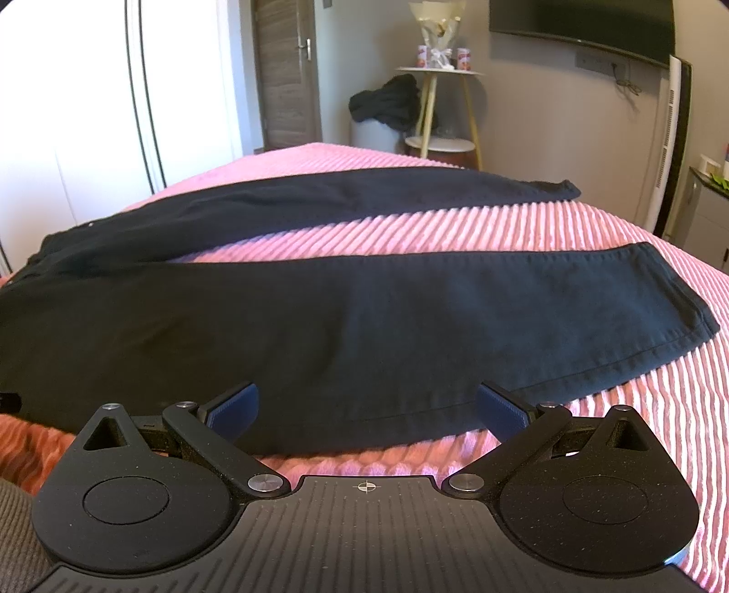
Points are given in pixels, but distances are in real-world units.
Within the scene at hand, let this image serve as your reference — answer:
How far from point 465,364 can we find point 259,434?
12.3 centimetres

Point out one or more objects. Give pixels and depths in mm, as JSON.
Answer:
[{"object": "pants", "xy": [319, 327], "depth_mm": 235}, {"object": "bed", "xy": [501, 219], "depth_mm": 362}]

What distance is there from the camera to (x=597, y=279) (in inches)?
10.15

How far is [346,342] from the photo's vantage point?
8.71 inches

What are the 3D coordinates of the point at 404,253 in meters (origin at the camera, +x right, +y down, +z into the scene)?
(0.031, -0.044, 0.295)

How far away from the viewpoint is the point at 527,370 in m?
0.189

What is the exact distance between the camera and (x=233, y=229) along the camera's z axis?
33.3 centimetres

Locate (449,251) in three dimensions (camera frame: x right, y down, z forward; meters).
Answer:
(0.071, -0.048, 0.295)

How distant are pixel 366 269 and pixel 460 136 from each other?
1875mm

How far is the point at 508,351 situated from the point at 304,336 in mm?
134

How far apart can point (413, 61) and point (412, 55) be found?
46 millimetres

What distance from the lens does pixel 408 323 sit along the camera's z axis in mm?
230

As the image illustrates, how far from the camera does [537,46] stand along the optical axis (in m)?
1.210

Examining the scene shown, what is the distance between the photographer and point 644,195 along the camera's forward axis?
1212 millimetres

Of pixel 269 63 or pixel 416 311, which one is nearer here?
pixel 416 311

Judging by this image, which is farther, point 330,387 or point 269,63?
point 269,63

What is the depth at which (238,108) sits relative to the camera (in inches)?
53.79

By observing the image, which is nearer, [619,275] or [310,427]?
[310,427]
